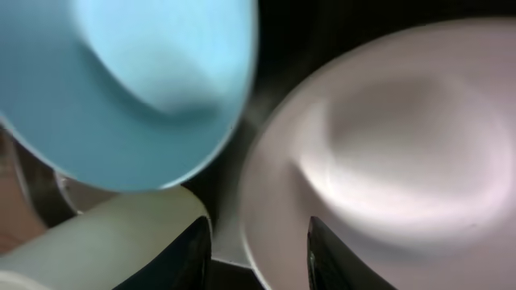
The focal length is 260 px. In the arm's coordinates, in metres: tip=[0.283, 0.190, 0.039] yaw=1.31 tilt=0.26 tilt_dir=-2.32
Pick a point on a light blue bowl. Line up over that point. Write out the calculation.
Light blue bowl: pixel (138, 80)
Where the gripper would land: (260, 226)
Offset right in the image ≈ -0.075 m
Offset up in the image ≈ 0.052 m
Image right, in the arm's axes = (cos(yaw), sin(yaw)) = (cos(1.31), sin(1.31)) = (0.258, 0.966)
Image up, in the arm's axes = (-sin(yaw), cos(yaw)) = (-0.966, 0.258)
Move = offset right · image right + offset up · image up = -0.075 · (0.258, 0.966) + 0.052 · (-0.966, 0.258) = (-0.070, -0.059) m
Goal = tip + move = (0.283, 0.190) + (-0.070, -0.059) = (0.213, 0.131) m
Distance to move = √((-0.070)² + (-0.059)²) = 0.092 m
Lined up before the move (within 0.02 m)? 0.092 ≥ 0.02, so no
